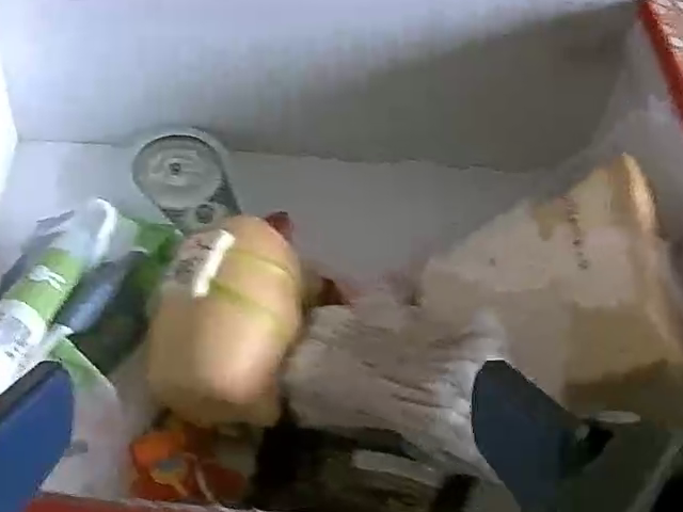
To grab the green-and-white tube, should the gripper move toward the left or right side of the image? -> Left.
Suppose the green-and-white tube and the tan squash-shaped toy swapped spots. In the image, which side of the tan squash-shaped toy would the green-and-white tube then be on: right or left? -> Right.
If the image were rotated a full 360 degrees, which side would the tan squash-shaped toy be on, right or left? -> Left.
